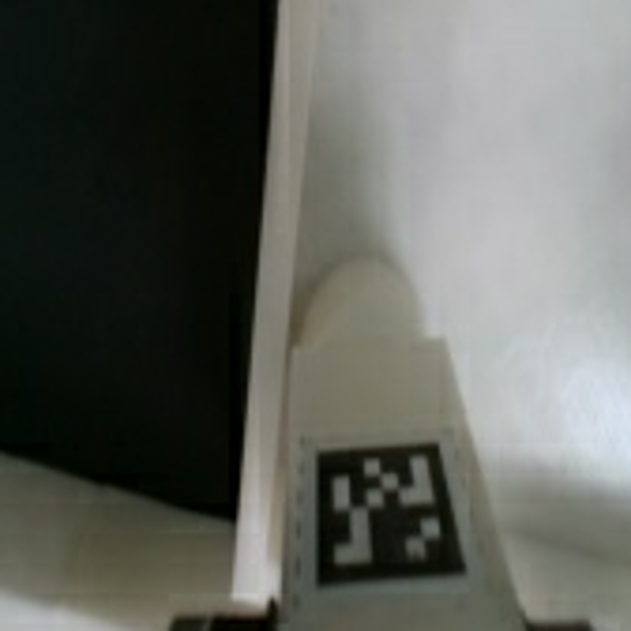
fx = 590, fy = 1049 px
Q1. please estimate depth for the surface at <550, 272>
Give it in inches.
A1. 5.4

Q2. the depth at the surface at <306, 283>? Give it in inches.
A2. 5.5

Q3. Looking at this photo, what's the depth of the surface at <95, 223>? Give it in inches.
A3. 5.7

